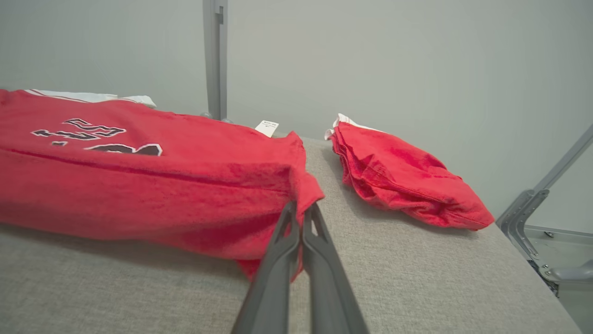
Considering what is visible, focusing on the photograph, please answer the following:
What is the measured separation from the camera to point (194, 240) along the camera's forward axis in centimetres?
13.7

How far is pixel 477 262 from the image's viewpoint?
0.698 ft

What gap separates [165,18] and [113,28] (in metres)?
0.15

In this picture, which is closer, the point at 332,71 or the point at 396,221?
the point at 396,221

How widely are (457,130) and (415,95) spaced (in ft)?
0.52

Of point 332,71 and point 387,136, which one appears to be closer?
point 387,136

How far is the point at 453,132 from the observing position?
611 millimetres

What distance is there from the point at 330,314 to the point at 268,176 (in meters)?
0.07

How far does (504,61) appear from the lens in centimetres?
50.3

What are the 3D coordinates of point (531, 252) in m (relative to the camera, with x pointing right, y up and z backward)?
(0.775, -0.220, -0.716)

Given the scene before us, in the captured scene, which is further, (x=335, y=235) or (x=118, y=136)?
(x=118, y=136)

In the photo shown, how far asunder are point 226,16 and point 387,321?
641mm

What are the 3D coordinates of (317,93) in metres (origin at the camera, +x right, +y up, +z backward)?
(0.055, 0.240, -0.595)

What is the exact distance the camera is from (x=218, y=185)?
120mm

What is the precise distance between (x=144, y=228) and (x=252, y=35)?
0.56m

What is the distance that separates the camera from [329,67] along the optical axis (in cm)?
55.8

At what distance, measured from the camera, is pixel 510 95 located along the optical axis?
1.774ft

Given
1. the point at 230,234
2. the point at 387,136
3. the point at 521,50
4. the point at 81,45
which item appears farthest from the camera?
the point at 81,45

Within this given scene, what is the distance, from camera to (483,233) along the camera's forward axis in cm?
25.8

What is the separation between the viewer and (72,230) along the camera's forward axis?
13.6 centimetres

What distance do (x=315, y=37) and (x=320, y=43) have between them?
18 mm

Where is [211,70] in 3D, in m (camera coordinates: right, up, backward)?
(-0.220, 0.302, -0.599)

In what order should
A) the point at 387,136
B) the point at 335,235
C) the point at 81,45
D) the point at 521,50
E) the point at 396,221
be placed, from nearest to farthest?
the point at 335,235
the point at 396,221
the point at 387,136
the point at 521,50
the point at 81,45
